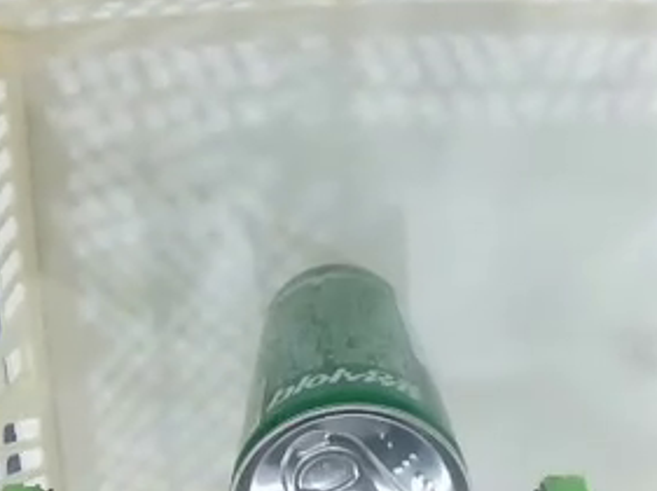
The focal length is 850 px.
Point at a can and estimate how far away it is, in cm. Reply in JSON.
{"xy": [349, 478], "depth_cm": 16.9}
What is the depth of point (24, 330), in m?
0.294
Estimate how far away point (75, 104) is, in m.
0.289
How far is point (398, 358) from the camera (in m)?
0.198
